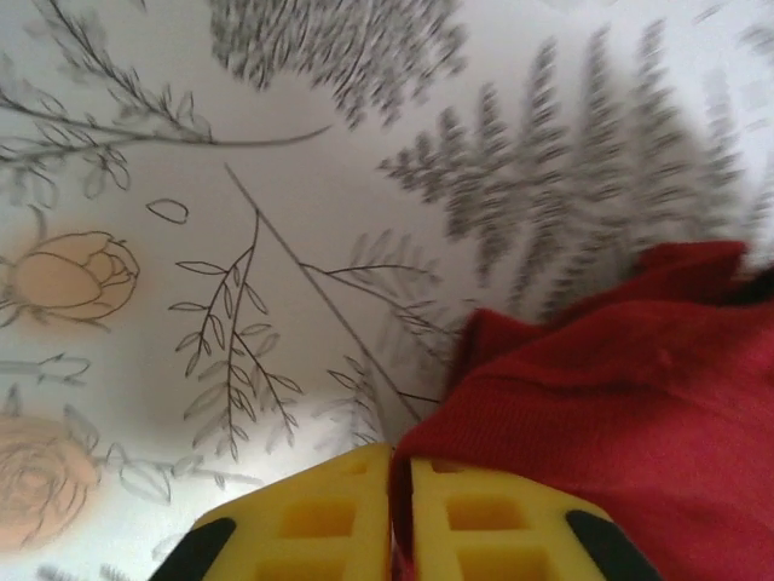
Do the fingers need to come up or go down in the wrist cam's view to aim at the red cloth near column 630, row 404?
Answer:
Up
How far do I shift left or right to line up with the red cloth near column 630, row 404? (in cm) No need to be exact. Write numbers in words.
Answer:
Right: four centimetres
